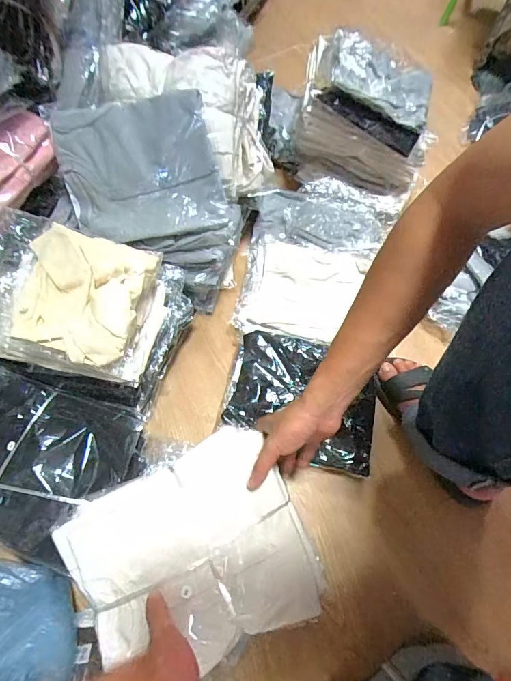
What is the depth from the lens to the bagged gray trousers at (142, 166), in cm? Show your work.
Edge pixels: (63, 180), (214, 158)
Physical size across the view ≈ 25.7 cm
Apparent size = √((214 - 63)² + (180 - 158)²) = 153 px
Focal length ≈ 380 px
Depth = focal length · physical size / apparent size = 380 · 25.7 / 153 = 63.8 cm
